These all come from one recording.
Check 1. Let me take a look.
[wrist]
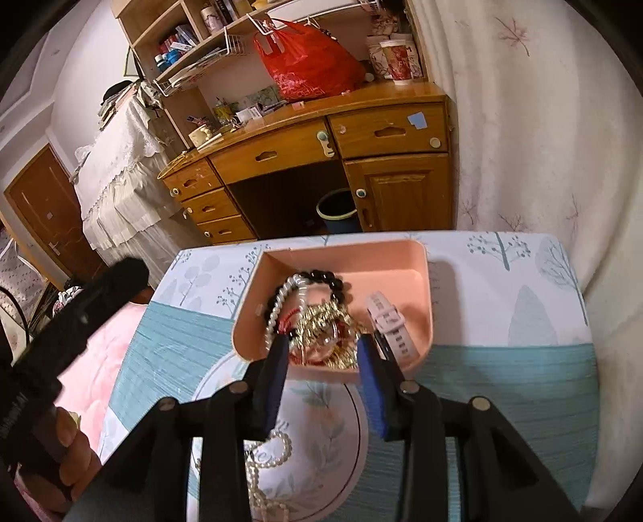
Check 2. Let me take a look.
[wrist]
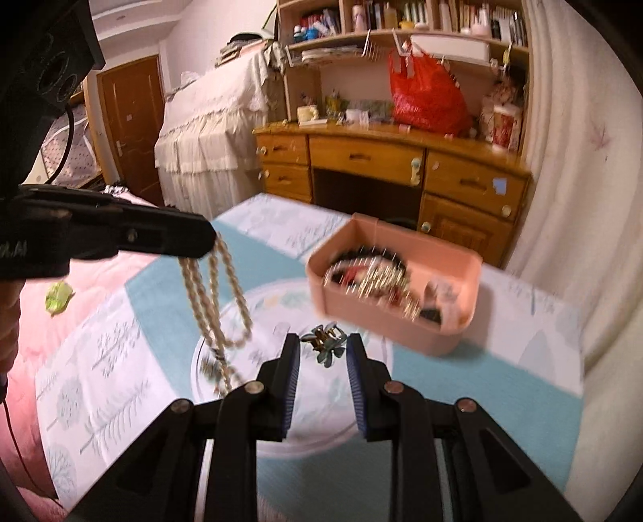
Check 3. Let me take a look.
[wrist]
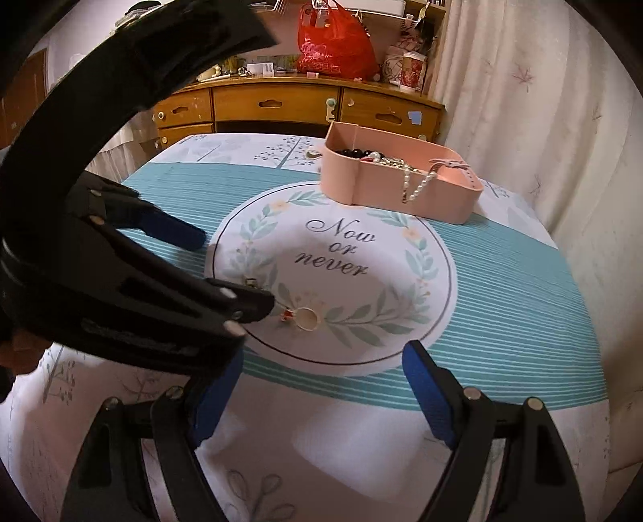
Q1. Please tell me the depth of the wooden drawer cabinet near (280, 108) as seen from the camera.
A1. 70.6 centimeters

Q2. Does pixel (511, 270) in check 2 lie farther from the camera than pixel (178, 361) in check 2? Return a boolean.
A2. True

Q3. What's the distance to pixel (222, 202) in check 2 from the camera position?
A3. 140.7 centimeters

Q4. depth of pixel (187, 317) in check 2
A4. 27.1 centimeters

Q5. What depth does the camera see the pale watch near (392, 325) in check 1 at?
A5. 16.4 centimeters

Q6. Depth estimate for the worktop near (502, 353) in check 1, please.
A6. 16.6 centimeters

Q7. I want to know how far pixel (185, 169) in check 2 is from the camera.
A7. 142.6 centimeters

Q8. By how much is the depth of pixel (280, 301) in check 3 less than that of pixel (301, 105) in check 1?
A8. 56.2 centimeters

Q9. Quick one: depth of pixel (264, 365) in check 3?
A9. 12.7 centimeters

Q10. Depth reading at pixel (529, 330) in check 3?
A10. 15.1 centimeters

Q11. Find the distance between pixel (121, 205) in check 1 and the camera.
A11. 97.2 centimeters

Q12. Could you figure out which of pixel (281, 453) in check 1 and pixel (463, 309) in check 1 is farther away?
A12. Pixel (463, 309) in check 1

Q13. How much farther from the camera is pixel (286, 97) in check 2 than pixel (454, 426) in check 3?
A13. 100.4 centimeters

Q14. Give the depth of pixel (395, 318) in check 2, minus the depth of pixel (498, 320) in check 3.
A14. 4.6 centimeters

